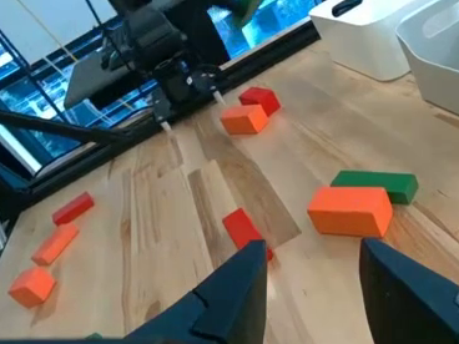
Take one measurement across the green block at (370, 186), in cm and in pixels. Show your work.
True span ≈ 7.7 cm
Edges: (331, 184), (415, 189)
Span in pixels = √((415 - 331)² + (189 - 184)²) = 84 px
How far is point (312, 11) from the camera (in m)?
0.61
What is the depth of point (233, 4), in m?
0.43
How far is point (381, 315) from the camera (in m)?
0.09
